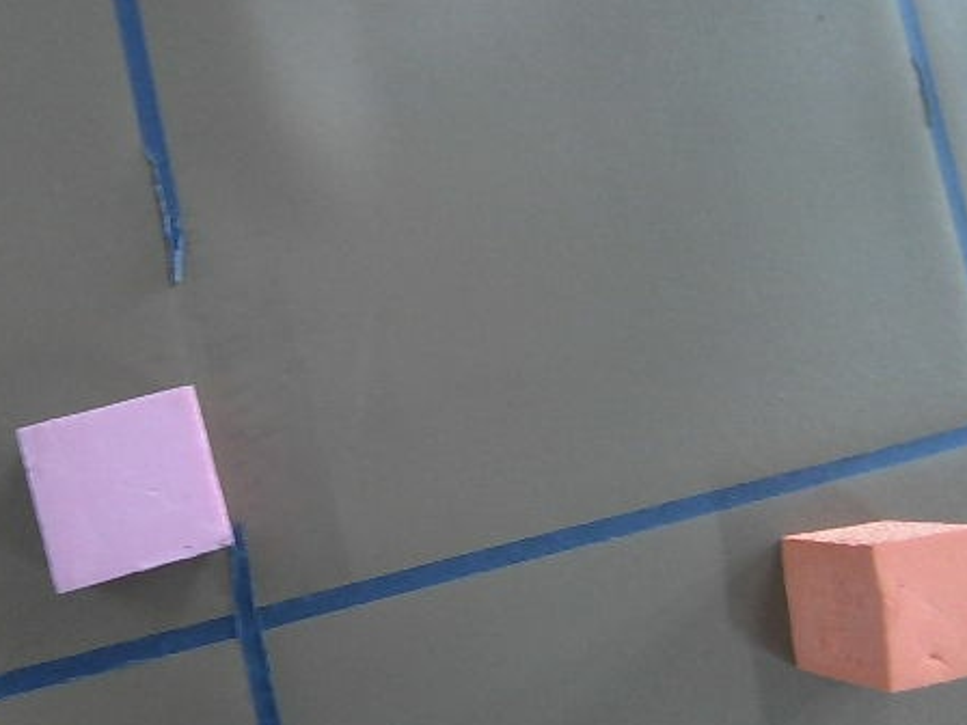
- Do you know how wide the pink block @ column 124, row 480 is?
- 6.2 cm.
